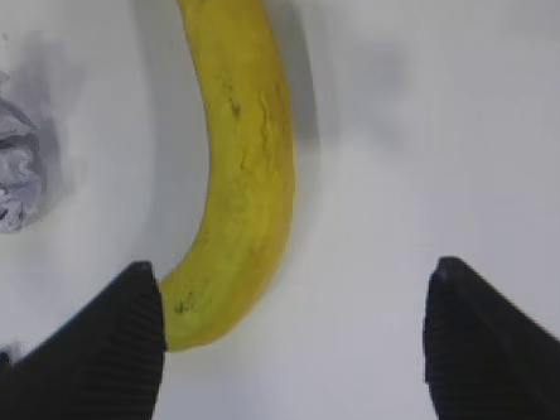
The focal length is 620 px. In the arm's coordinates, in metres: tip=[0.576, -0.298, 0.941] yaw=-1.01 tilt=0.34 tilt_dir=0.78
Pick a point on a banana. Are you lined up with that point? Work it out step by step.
Banana: pixel (230, 265)
Going straight down, the gripper lands at: (309, 171)
Offset right in the image: about -0.029 m
Offset up in the image: about -0.030 m
Image right, in the arm's axes = (cos(yaw), sin(yaw)) = (cos(-1.01), sin(-1.01)) = (0.532, -0.847)
Image up, in the arm's axes = (-sin(yaw), cos(yaw)) = (0.847, 0.532)
Move = offset right * image right + offset up * image up = -0.029 * (0.532, -0.847) + (-0.030) * (0.847, 0.532) = (-0.041, 0.009) m
Target = tip + move = (0.576, -0.298) + (-0.041, 0.009) = (0.535, -0.289) m
Distance to move = sqrt((-0.041)^2 + 0.009^2) = 0.042 m
Lined up (within 0.02 m)? 0.042 >= 0.02, so no
